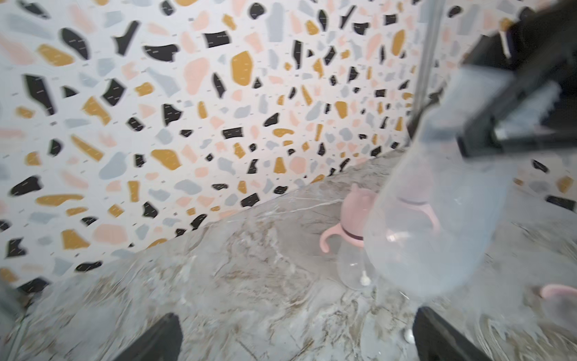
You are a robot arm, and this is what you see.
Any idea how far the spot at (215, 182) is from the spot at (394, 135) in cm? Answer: 67.0 centimeters
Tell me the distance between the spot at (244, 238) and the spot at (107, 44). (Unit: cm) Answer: 43.1 centimeters
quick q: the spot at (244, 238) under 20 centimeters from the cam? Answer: no
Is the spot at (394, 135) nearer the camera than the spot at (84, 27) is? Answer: no
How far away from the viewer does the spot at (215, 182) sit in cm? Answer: 60.7 centimeters
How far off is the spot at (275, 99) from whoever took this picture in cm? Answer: 60.1 centimeters
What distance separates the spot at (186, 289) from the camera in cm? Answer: 45.2 centimeters
